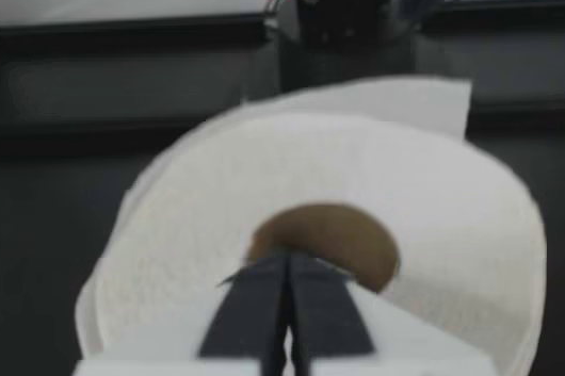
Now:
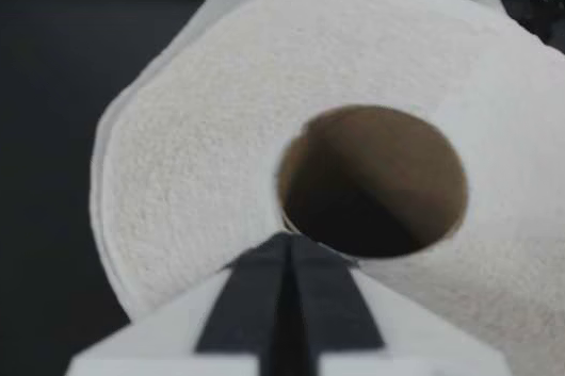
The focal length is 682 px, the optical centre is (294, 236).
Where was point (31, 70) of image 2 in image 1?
[72, 296]
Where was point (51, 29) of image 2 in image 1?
[89, 260]
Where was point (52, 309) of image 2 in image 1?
out of view
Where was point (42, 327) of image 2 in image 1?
out of view
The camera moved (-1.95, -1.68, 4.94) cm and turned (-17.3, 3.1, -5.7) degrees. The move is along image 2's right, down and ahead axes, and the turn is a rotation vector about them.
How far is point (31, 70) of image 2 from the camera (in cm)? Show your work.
Match in image 1: (72, 296)
Lens distortion: small
With the camera's turn undone = (72, 296) rotated by (17.3, -3.1, 5.7) degrees = (30, 61)
Disparity in y = 61 - 70 = -9 px, too small to triangulate
Estimated depth ≈ 39.9 cm
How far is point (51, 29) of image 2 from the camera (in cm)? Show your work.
Match in image 1: (89, 260)
Lens distortion: small
With the camera's turn undone = (89, 260) rotated by (17.3, -3.1, 5.7) degrees = (48, 24)
Disparity in y = 24 - 29 = -5 px, too small to triangulate
Estimated depth ≈ 41.0 cm
